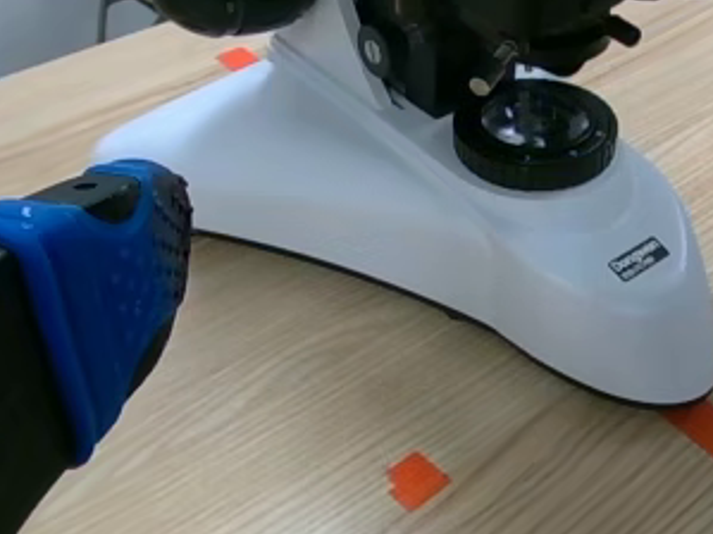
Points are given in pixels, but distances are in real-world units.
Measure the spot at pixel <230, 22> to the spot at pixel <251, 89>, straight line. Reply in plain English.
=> The distance of the spot at pixel <230, 22> from the spot at pixel <251, 89> is about 5.8cm.
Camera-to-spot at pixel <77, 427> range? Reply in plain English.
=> The distance from the camera to the spot at pixel <77, 427> is 10.4cm.
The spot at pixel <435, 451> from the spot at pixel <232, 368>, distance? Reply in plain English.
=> The direct distance between the spot at pixel <435, 451> and the spot at pixel <232, 368> works out to 9.3cm.
